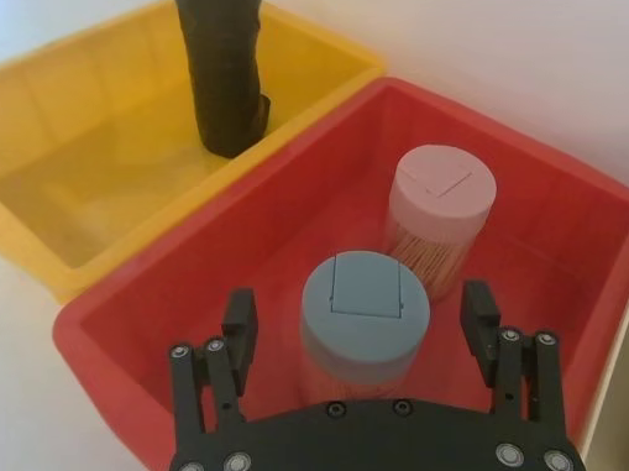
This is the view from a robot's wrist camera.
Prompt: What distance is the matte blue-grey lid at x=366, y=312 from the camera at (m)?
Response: 0.177 m

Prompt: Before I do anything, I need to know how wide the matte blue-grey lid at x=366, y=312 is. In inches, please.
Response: 1.8 in

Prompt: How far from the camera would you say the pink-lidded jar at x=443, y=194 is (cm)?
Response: 22.4 cm

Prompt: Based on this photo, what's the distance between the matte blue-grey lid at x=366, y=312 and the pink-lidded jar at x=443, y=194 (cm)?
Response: 7.4 cm

